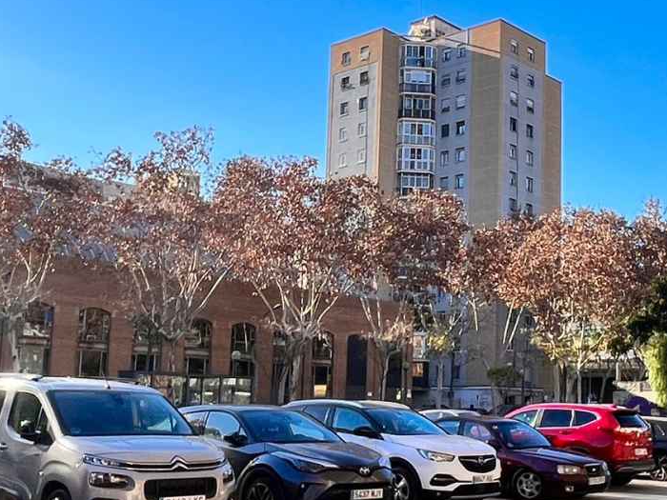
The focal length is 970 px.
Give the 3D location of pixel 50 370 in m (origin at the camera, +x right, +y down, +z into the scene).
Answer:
(-11.96, 5.21, 44.21)

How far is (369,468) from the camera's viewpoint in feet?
36.7

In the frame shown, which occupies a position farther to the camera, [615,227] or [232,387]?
[232,387]

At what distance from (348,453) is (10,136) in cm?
2330

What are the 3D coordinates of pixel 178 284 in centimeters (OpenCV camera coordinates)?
(-571, 133, 3827)

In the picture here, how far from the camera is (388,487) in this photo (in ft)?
37.0

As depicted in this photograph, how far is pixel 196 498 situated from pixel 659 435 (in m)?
12.9

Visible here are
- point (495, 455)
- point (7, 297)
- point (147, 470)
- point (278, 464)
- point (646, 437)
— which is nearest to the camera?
point (147, 470)

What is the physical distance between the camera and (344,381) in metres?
55.3

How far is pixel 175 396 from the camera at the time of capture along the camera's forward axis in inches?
1427

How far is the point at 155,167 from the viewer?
34.9m

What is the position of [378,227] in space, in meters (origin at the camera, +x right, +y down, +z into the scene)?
(1.73, -0.83, 36.17)

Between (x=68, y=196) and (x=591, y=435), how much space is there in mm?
21304

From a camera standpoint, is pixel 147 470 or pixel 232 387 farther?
pixel 232 387

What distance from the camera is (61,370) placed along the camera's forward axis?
146ft

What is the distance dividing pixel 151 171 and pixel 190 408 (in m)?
21.9

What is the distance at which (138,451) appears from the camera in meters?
9.51

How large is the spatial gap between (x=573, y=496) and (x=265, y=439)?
615 centimetres

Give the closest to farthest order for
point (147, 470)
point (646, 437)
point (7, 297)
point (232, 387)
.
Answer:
1. point (147, 470)
2. point (646, 437)
3. point (7, 297)
4. point (232, 387)

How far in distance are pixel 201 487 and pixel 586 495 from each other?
8779mm

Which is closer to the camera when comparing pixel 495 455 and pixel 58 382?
pixel 58 382

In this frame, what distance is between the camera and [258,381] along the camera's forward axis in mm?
50299

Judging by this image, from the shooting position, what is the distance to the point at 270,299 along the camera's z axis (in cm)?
4964
